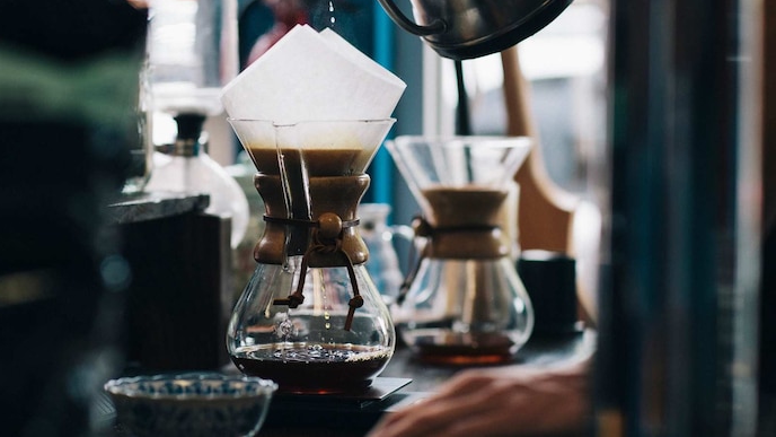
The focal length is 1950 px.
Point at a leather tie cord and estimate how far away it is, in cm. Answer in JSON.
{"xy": [323, 246], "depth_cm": 155.2}
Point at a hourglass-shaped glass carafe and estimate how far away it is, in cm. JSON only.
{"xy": [310, 261], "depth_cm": 156.0}
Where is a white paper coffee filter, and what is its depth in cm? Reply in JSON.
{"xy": [312, 81], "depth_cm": 155.7}
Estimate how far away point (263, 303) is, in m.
1.564
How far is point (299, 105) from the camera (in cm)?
156.0
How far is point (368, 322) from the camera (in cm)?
156.3
